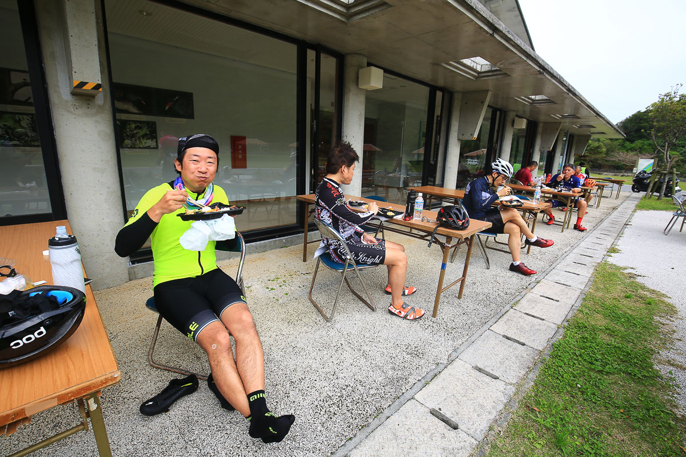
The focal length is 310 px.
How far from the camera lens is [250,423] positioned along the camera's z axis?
1507mm

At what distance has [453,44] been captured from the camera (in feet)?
13.7

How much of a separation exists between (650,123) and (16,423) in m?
26.5

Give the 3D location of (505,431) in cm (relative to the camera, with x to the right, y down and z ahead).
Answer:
(89, 112, 171)

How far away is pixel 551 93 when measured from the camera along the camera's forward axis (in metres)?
6.66

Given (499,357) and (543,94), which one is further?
(543,94)

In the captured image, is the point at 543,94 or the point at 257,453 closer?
the point at 257,453

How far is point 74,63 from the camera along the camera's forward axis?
249cm

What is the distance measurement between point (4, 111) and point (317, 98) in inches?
137

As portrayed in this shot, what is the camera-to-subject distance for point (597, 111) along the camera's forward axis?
9125 mm

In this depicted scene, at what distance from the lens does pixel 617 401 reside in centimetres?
198

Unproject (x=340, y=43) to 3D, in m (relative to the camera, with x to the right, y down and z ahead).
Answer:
(-0.03, -2.57, 4.29)

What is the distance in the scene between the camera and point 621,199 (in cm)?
1234

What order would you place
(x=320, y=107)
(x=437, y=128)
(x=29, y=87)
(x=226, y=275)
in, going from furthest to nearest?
(x=437, y=128)
(x=320, y=107)
(x=29, y=87)
(x=226, y=275)

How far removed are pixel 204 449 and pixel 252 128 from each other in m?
6.87

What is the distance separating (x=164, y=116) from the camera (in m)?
6.36

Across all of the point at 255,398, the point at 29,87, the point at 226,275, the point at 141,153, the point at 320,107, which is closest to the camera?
the point at 255,398

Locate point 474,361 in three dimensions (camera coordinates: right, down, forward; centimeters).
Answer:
(96, 98, 228)

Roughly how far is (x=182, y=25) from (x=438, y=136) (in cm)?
546

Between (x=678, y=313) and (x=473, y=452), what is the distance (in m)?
3.22

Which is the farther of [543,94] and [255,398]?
[543,94]

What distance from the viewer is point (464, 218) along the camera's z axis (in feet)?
9.18

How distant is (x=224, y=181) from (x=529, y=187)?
22.4 ft
